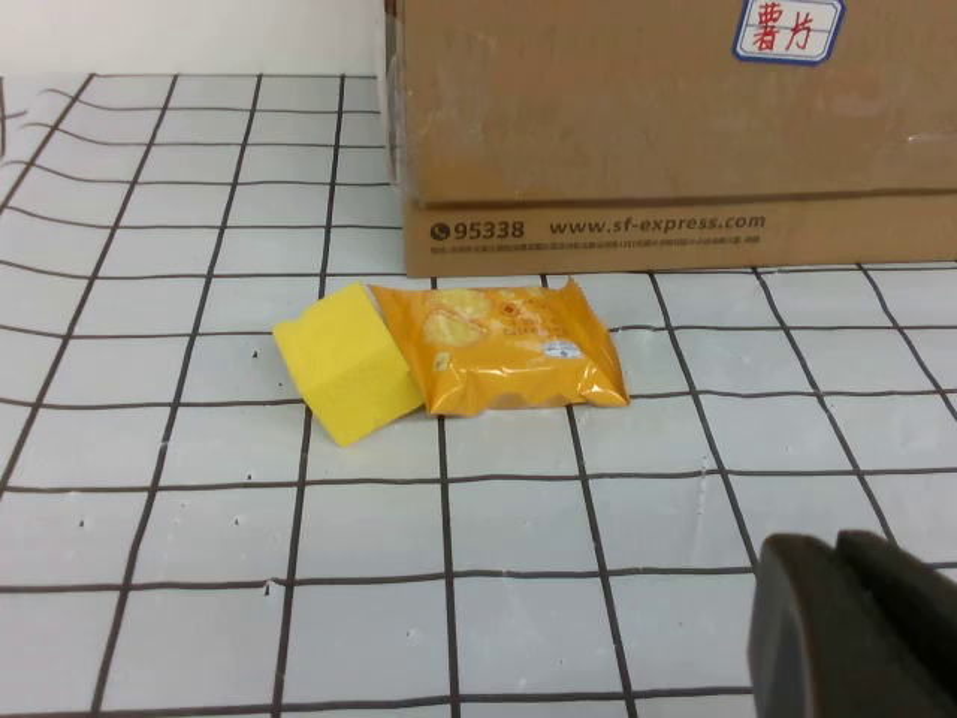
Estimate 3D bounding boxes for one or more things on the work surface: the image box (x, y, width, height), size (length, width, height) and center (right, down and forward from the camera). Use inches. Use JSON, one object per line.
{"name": "yellow cube", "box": [274, 283, 149, 163], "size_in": [1.6, 1.6, 1.5], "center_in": [-1.9, 0.3, 12.8]}

